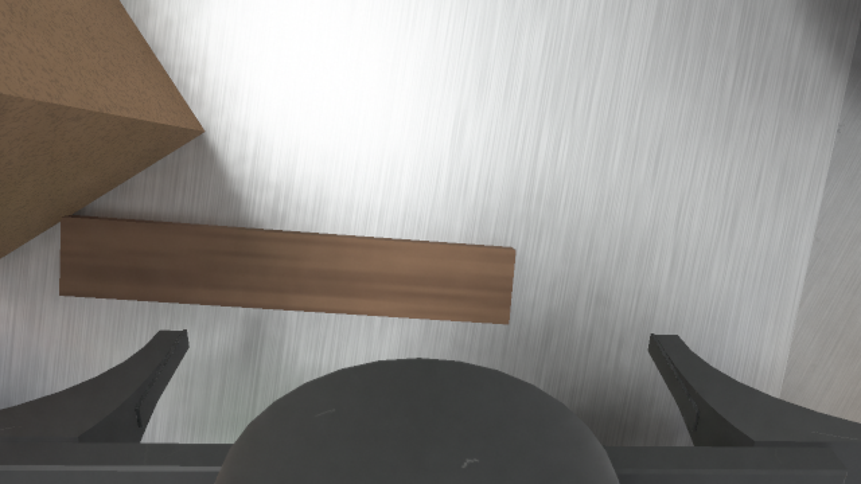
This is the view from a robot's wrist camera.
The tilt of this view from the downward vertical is 8°.
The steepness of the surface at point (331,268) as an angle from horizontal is 0°.
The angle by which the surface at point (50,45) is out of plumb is 0°.
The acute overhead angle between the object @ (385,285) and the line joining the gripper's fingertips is 4°.
